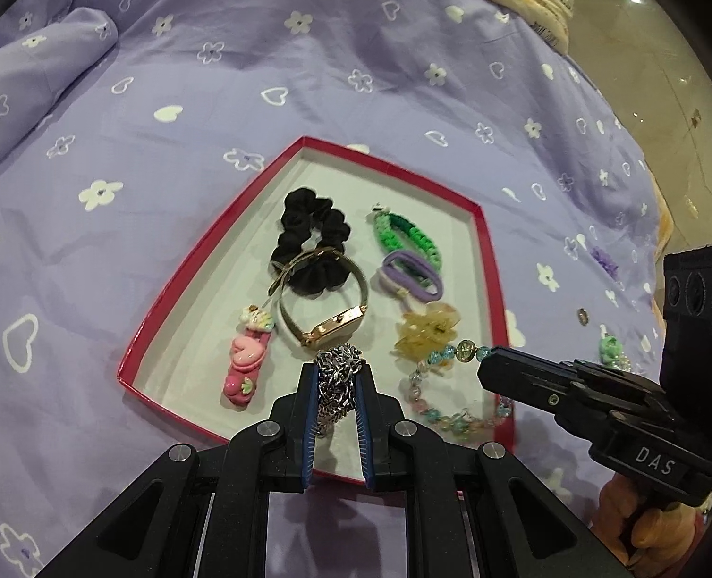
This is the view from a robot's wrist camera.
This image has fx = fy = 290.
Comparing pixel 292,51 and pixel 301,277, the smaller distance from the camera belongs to pixel 301,277.
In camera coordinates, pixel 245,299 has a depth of 6.8 inches.
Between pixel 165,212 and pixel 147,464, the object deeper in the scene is pixel 165,212.
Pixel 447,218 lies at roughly 12.1 inches from the camera.
